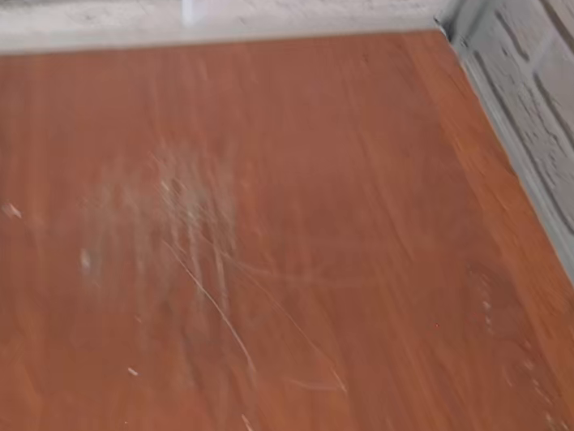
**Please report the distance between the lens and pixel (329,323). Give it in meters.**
0.374 meters

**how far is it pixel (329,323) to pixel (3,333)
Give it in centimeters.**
21.2 centimeters

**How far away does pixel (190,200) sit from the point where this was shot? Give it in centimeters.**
40.4 centimeters

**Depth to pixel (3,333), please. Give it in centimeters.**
32.2 centimeters

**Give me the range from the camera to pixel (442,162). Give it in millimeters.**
480 millimeters

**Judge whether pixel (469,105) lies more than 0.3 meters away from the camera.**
yep

